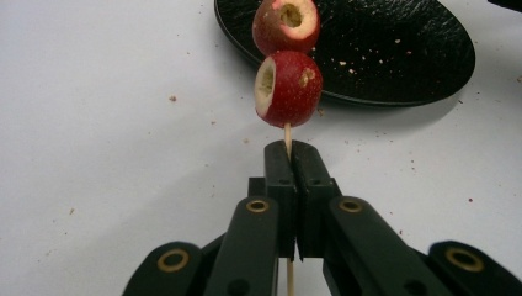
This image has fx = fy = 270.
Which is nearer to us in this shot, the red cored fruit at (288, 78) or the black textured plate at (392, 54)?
The red cored fruit
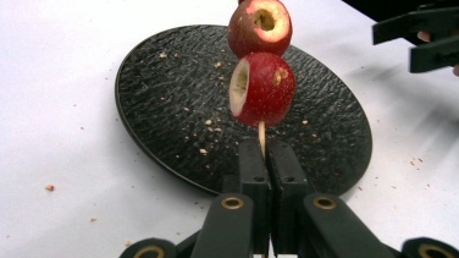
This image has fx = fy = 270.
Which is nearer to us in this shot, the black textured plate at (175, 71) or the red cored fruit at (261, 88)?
The red cored fruit
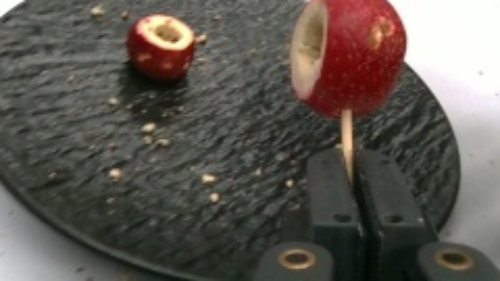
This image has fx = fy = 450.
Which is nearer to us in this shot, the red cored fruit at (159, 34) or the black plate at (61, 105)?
The black plate
